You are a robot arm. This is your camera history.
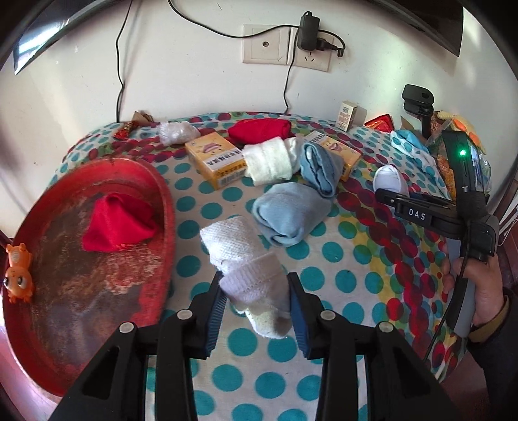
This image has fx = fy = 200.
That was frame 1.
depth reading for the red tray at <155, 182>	19.3 cm.
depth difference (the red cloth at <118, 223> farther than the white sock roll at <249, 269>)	5.6 cm.
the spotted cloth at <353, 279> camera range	17.7 cm.
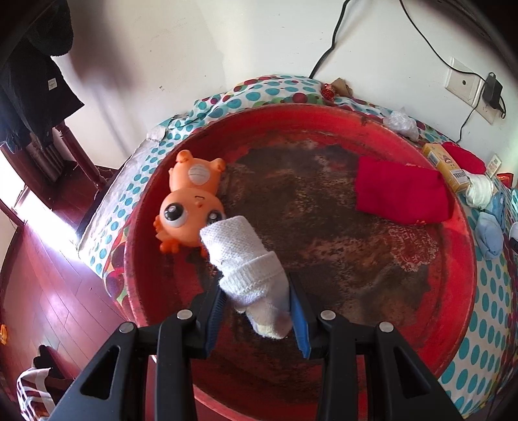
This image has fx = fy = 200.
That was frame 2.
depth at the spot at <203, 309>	7.9 cm.
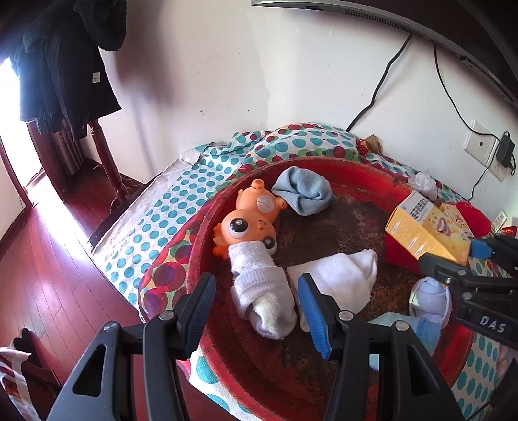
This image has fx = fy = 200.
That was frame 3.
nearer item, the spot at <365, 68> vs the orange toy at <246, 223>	The orange toy at <246, 223>.
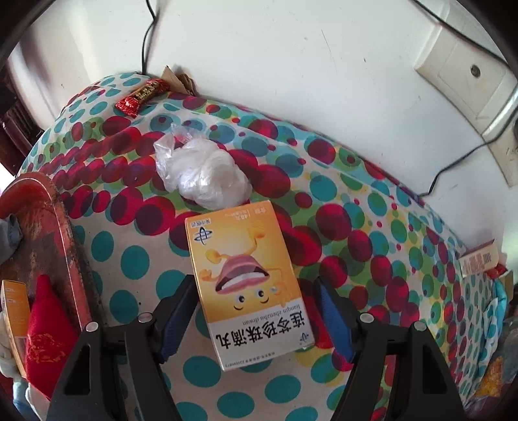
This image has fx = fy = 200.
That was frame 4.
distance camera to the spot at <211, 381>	9.6 cm.
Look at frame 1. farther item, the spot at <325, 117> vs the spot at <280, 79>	The spot at <325, 117>.
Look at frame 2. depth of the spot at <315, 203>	18.3 cm.
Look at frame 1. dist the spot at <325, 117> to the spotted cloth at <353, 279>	37.0 cm.
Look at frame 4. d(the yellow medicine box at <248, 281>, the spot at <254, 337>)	2.9 cm.
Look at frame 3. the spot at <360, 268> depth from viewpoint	13.4 cm.
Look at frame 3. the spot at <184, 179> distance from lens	53.3 cm.
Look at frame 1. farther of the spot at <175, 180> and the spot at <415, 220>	The spot at <175, 180>.
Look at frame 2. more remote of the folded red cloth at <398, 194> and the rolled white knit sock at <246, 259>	The folded red cloth.
